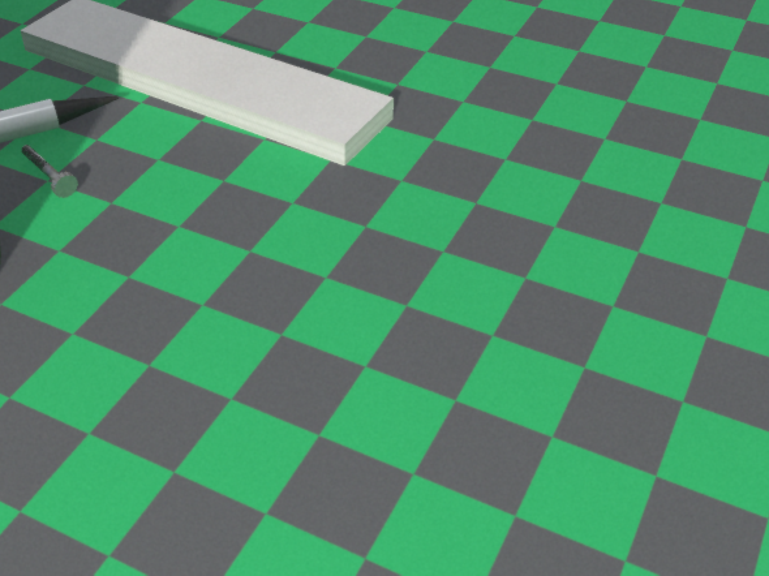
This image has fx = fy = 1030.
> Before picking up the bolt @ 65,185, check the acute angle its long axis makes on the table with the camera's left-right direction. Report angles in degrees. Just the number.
48
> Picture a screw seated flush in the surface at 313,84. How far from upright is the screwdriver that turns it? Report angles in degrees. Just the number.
0
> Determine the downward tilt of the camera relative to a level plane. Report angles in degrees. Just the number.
43
